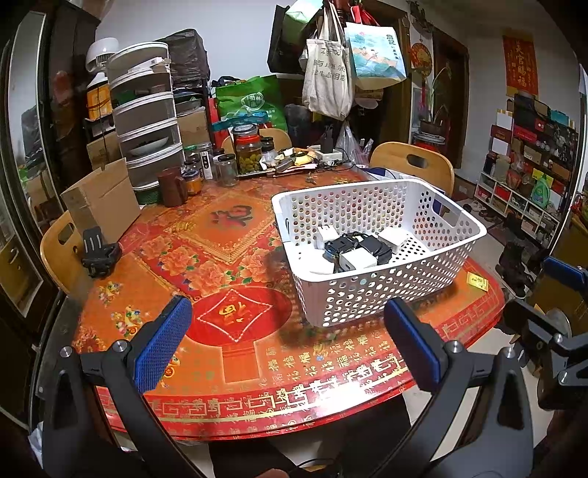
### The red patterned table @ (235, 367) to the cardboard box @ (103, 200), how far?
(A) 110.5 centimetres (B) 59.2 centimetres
(B) 59.2 centimetres

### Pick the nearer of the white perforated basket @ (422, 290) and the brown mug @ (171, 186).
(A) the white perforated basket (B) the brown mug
(A) the white perforated basket

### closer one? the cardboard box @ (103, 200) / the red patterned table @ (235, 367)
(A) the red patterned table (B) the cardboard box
(A) the red patterned table

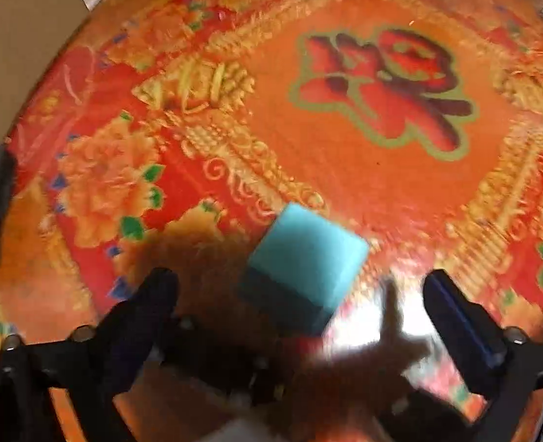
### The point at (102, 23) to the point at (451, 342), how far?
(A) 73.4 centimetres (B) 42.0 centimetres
(B) 42.0 centimetres

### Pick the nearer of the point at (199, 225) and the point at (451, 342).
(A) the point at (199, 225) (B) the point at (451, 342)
(B) the point at (451, 342)

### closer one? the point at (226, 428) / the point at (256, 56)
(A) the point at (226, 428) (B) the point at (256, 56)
(A) the point at (226, 428)

